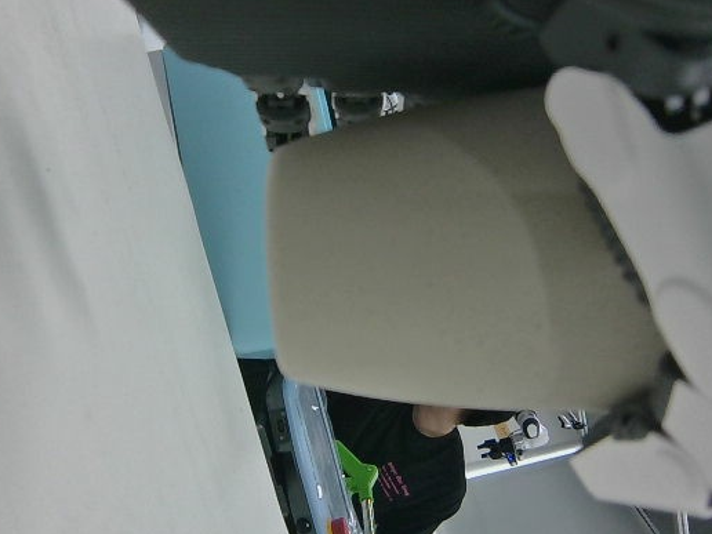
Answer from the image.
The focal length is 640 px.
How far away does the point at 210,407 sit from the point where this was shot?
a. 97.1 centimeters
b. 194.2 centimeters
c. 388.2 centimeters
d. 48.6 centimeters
d.
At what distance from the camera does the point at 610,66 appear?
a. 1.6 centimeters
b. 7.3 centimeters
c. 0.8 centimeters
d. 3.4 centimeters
b.
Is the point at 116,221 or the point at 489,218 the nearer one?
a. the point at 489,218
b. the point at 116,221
a.
